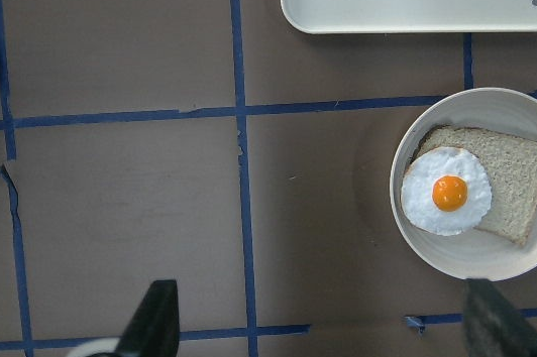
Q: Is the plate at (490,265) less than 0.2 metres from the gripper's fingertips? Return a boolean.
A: False
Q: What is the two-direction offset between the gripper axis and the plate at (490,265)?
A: Right: 0.207 metres, down: 0.126 metres
